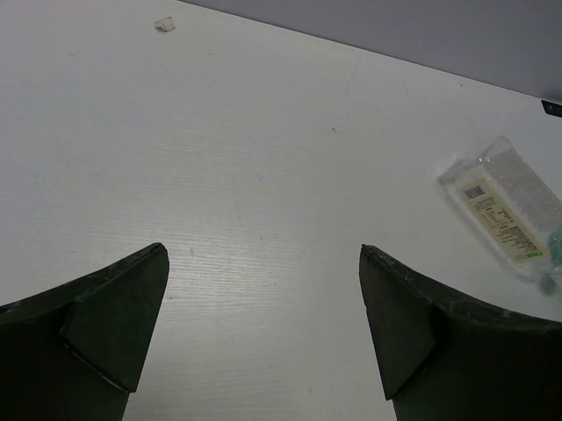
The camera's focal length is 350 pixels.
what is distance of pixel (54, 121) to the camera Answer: about 364 mm
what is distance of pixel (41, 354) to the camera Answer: about 69 mm
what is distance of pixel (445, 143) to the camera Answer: about 543 mm
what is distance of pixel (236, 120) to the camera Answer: about 435 mm
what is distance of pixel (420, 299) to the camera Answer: about 87 mm
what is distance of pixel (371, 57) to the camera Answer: about 554 mm
